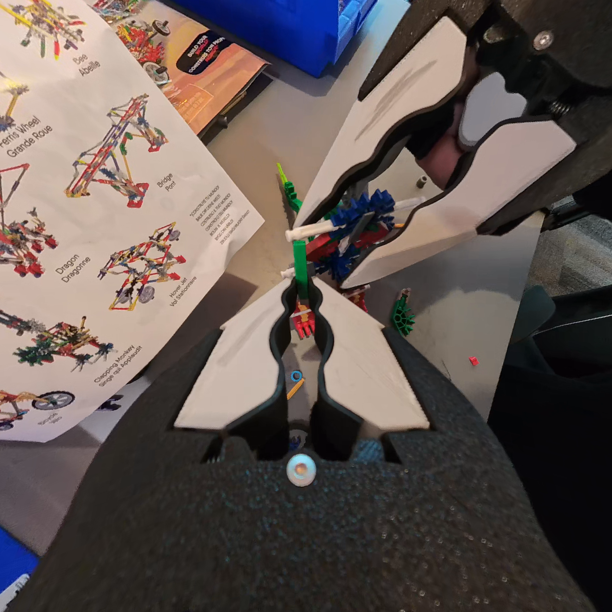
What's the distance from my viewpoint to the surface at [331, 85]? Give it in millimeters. Estimated at 324 mm.
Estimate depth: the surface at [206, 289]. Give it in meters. It's 0.156 m away.
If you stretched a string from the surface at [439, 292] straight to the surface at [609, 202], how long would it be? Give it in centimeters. Estimated: 14.2 cm.
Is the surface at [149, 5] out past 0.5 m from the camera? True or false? false
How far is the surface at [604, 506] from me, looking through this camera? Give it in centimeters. The depth is 17.4 cm.
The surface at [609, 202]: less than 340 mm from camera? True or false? true
